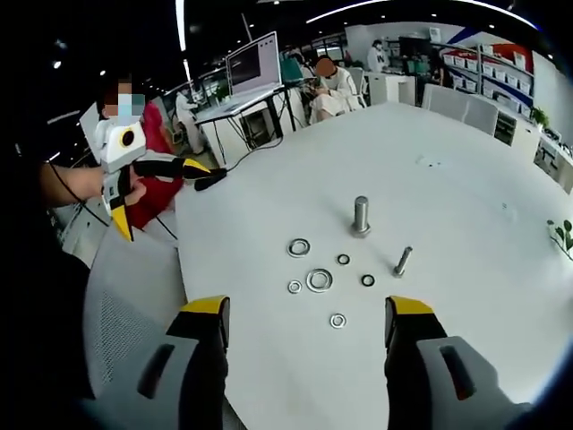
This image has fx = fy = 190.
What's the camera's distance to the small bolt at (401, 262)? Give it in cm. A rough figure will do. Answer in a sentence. Measured from the camera, the small bolt at (401, 262) is 20 centimeters away.
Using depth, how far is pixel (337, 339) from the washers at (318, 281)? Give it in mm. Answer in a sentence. The estimated distance from the washers at (318, 281) to pixel (337, 339) is 87 millimeters.
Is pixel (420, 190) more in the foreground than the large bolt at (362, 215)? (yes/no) No
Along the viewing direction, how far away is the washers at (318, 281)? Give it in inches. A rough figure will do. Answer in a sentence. The washers at (318, 281) lies at roughly 10 inches from the camera.
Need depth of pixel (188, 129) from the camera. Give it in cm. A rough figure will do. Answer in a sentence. From where the picture was taken, pixel (188, 129) is about 286 centimeters away.
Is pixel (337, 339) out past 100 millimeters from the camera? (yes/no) Yes
